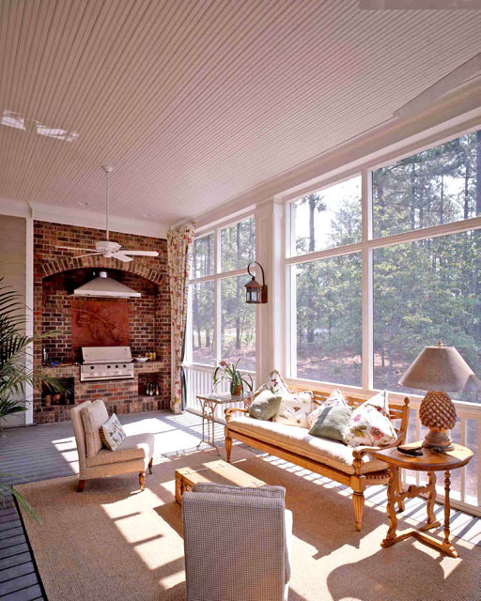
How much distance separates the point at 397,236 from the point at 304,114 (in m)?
1.43

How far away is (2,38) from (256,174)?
3.00 metres

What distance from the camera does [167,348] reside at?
774 cm

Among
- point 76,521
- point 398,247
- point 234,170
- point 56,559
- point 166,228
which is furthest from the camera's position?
point 166,228

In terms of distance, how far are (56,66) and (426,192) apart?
3.19m

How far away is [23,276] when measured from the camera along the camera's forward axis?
6355mm

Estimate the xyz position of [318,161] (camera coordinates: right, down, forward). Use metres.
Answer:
(0.87, -1.57, 4.66)

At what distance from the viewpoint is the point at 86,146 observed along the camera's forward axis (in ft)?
14.1

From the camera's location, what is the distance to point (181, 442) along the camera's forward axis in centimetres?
539

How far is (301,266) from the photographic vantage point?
519cm

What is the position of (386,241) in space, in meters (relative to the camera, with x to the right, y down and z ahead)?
(1.43, -0.57, 4.05)

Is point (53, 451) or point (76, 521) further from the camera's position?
point (53, 451)

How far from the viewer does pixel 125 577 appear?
251cm

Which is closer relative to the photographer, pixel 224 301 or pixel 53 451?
pixel 53 451

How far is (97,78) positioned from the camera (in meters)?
3.09

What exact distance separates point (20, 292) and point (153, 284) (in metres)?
2.42

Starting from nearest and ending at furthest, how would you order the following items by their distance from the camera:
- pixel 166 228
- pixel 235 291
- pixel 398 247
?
pixel 398 247 → pixel 235 291 → pixel 166 228

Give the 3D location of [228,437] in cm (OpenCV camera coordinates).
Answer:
(-13, 150, 455)

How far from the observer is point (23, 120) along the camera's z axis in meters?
3.76

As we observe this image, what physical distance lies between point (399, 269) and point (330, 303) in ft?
3.11

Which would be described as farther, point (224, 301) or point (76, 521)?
point (224, 301)

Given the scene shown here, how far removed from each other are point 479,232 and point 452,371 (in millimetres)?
1330

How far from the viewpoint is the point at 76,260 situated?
682 cm
